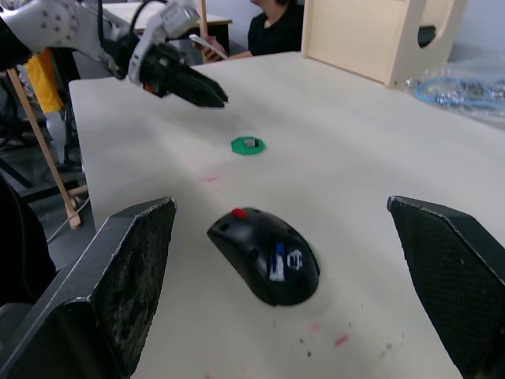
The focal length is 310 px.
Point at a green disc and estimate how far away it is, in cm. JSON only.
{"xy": [245, 145], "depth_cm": 42.5}
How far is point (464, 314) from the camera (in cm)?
6.7
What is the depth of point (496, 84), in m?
0.518
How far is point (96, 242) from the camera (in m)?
0.067
